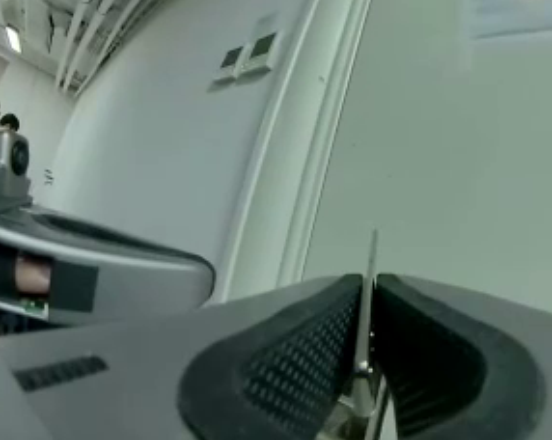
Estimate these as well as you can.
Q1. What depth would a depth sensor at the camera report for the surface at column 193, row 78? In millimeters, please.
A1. 737

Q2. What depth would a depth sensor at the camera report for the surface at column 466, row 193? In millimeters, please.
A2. 215

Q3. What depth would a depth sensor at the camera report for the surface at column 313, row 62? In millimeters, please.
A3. 368

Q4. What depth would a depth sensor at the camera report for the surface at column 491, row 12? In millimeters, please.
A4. 199

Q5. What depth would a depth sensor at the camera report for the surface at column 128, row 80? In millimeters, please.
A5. 1484

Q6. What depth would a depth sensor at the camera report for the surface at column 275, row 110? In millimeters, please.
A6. 387

